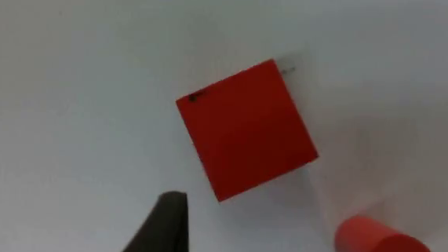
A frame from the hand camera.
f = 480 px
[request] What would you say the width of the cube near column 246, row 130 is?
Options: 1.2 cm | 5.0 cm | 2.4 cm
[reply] 5.0 cm
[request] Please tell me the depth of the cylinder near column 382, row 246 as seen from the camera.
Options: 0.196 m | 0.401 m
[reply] 0.196 m
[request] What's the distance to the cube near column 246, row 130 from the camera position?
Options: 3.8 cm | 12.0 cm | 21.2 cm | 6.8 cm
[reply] 21.2 cm
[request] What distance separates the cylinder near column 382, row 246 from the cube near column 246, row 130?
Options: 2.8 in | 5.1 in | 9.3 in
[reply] 2.8 in
